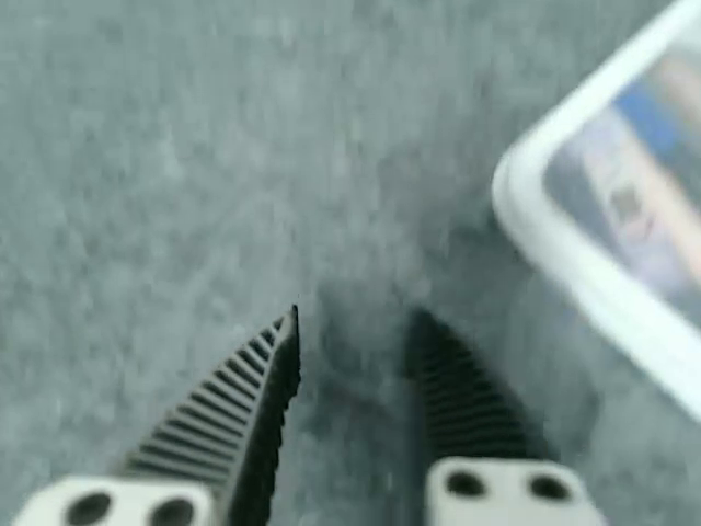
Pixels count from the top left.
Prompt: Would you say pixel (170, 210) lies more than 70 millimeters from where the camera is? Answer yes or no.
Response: yes

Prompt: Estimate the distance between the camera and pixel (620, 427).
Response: The estimated depth of pixel (620, 427) from the camera is 146 millimeters.

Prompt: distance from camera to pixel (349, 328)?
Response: The image puts pixel (349, 328) at a depth of 153 millimeters.

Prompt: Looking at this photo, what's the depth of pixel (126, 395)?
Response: Pixel (126, 395) lies at roughly 149 millimeters from the camera.

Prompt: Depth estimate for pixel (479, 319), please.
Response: The camera is separated from pixel (479, 319) by 154 millimeters.

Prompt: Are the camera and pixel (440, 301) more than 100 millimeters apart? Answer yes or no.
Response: yes

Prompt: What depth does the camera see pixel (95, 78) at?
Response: Seen from the camera, pixel (95, 78) lies at a depth of 176 millimeters.

